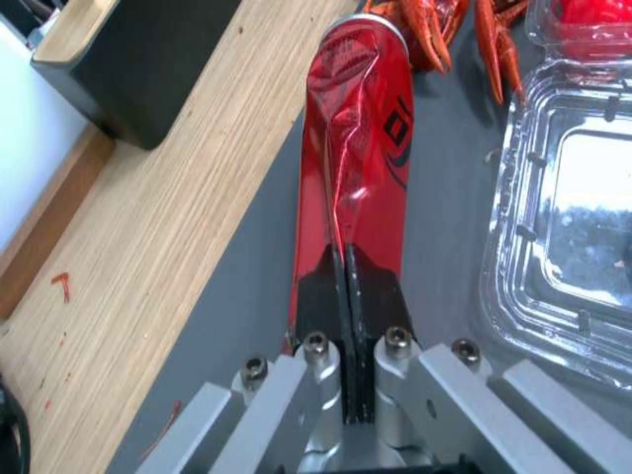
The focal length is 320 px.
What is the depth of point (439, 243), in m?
0.18
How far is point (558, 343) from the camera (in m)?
0.14
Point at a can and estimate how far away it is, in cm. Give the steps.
Position in the image: (359, 103)
Edge pixels: (297, 212), (403, 220)
Size in the image = sqrt((403 - 297)**2 + (220 - 212)**2) = 106 px
Real size ~ 5.6 cm
Distance = focal length * real size / size in the image = 320 * 5.6 / 106 = 16.9 cm
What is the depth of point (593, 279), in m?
0.14
